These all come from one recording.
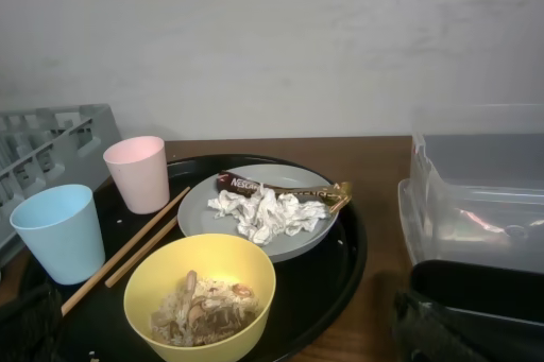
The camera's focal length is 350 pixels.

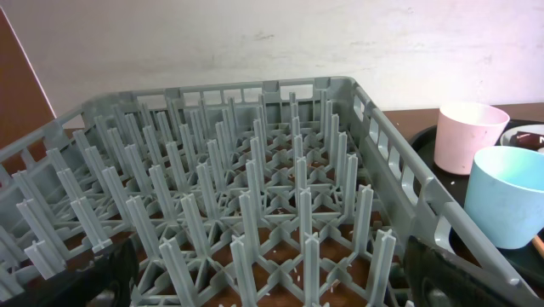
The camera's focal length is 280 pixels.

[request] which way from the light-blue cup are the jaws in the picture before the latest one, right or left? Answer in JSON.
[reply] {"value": "right"}
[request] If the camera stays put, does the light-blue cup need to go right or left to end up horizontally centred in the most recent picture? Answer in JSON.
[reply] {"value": "left"}
